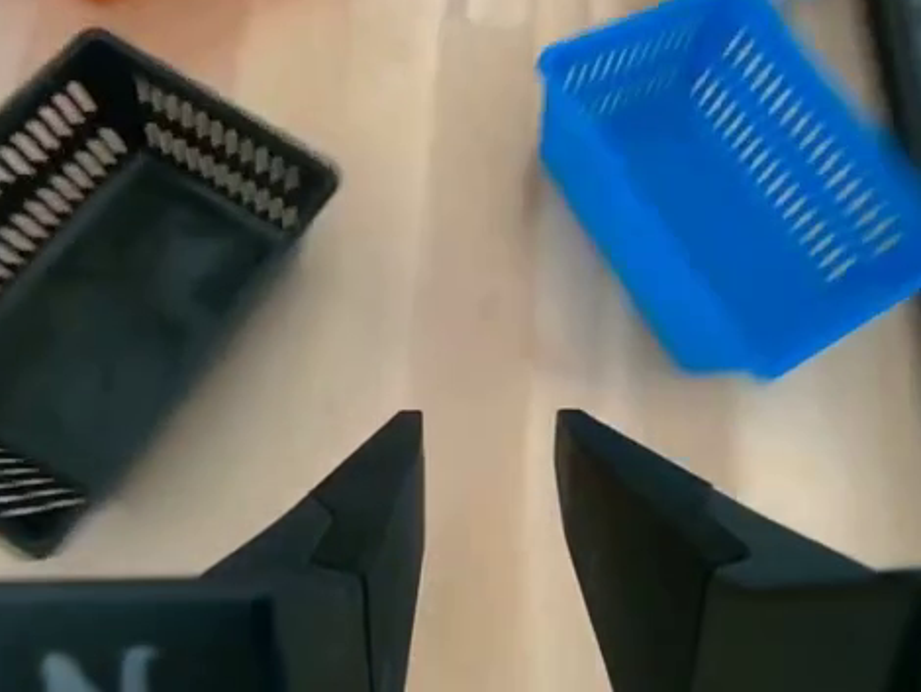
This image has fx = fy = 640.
If this image were displayed mirrored, would the black basket located at (28, 310) show up on the right or left half? right
To centre the blue basket located at (773, 228) in a zoomed-in view, which direction should the view window pan, right or left? right
